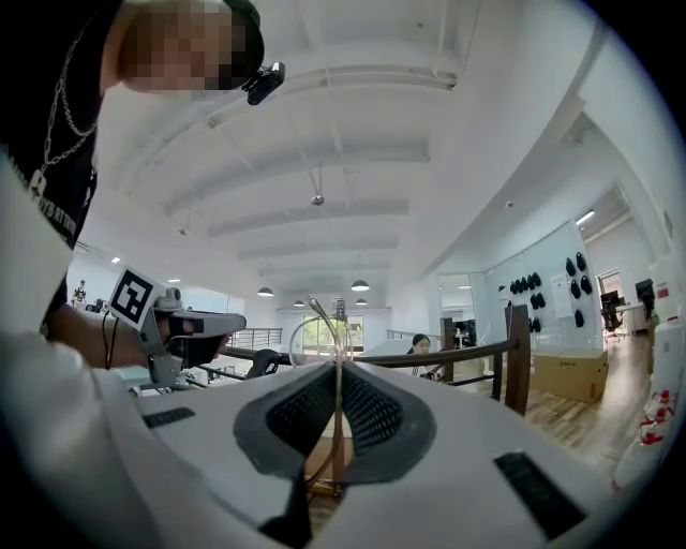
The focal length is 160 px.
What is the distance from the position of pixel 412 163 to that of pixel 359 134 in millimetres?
894

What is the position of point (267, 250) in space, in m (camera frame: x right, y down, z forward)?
(-2.377, -0.836, 4.703)

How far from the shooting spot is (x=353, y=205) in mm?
3343

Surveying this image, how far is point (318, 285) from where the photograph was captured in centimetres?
662.6

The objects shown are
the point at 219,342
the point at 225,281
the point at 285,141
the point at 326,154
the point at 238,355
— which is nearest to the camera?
the point at 219,342

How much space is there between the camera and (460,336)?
460.4cm

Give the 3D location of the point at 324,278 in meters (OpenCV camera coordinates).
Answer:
(-0.763, 0.033, 6.083)

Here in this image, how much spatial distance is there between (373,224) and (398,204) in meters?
0.83

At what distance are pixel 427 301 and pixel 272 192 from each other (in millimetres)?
3898

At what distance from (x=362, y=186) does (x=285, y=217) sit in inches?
74.11

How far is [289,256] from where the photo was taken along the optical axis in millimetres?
4878

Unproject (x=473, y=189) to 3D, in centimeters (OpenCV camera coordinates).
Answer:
(124.0, -85.1, 120.9)

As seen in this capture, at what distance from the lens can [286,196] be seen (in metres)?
2.97

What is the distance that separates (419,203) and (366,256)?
258.9cm

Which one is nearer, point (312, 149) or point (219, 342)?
point (219, 342)

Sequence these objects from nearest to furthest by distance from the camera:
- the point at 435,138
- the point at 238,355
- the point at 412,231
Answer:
the point at 238,355 < the point at 435,138 < the point at 412,231

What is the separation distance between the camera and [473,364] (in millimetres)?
3025

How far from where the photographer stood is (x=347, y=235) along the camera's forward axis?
4.34 meters

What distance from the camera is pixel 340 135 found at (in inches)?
72.39

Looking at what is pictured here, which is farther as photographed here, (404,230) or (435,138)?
(404,230)

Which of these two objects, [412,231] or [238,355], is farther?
[412,231]

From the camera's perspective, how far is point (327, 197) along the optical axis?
3.10 metres

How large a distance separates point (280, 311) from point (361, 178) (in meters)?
6.10
